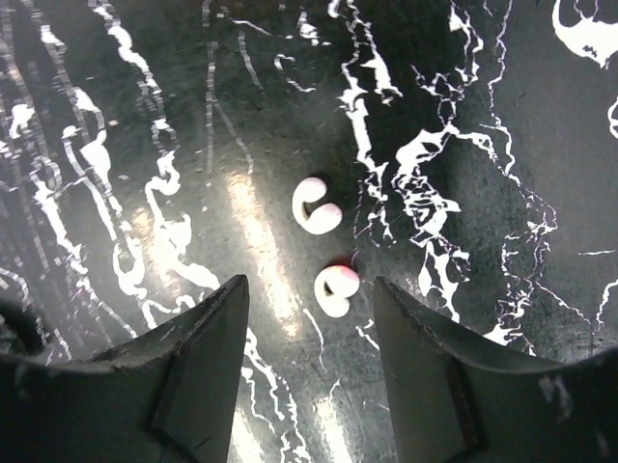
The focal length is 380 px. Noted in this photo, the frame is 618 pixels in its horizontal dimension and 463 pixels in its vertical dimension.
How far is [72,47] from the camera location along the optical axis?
19.2 cm

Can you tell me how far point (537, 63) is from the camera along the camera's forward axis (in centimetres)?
15.9

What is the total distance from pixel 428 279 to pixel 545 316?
0.063m

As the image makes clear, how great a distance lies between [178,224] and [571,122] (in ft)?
0.659

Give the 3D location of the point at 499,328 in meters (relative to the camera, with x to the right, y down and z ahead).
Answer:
(0.100, 0.050, 0.200)

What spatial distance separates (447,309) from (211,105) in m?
0.162

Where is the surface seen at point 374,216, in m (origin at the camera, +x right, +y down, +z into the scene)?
(0.031, -0.010, 0.193)

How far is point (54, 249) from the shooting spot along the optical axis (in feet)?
0.772

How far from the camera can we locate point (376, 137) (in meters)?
0.181

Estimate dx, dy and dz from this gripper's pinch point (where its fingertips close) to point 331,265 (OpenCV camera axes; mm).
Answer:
(12, -3, 57)

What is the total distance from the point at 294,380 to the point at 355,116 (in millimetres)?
160

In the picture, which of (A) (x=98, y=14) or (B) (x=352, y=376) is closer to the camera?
(A) (x=98, y=14)

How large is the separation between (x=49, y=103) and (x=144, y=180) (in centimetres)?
6.5

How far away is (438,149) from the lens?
0.582ft

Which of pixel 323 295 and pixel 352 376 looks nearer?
pixel 323 295

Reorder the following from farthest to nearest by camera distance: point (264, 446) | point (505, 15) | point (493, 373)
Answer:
1. point (264, 446)
2. point (505, 15)
3. point (493, 373)

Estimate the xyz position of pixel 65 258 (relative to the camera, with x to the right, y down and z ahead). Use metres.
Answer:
(-0.156, 0.015, 0.236)

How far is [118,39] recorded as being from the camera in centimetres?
18.7

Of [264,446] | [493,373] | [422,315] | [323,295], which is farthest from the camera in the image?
[264,446]

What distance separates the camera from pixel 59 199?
0.731 feet

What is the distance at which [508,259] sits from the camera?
188 mm

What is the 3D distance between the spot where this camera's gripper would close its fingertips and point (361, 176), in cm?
6.7

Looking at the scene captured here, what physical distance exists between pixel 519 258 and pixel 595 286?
3.9 centimetres

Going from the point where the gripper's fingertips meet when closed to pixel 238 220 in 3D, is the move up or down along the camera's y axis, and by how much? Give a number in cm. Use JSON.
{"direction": "up", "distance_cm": 2.8}

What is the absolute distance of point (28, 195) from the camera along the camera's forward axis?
22.6 centimetres

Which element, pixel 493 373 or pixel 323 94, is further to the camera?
pixel 323 94

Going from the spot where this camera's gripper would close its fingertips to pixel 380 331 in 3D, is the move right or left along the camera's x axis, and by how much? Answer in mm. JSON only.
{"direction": "right", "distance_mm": 26}
